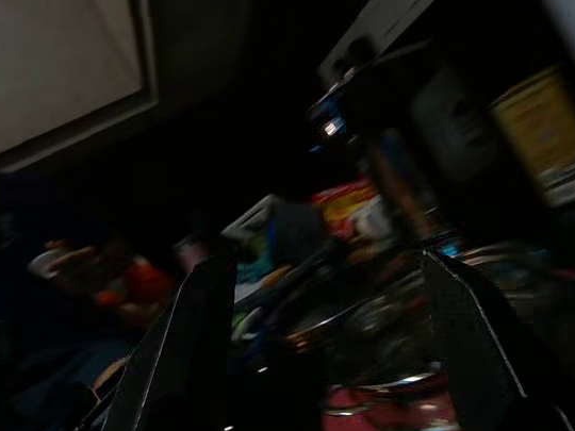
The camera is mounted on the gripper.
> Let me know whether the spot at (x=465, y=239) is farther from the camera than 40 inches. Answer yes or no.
No
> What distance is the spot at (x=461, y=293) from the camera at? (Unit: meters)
0.09 meters, roughly.
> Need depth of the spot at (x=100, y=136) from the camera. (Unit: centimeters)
That's 108 centimeters.
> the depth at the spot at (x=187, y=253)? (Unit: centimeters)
It's roughly 108 centimeters from the lens.
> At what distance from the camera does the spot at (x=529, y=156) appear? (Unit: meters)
I'd estimate 0.48 meters.
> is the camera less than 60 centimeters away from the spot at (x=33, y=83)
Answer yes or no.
No
